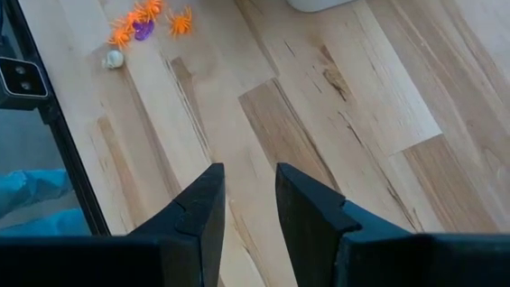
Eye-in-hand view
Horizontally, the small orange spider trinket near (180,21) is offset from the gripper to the left.
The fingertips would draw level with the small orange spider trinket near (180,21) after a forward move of 20.8 centimeters.
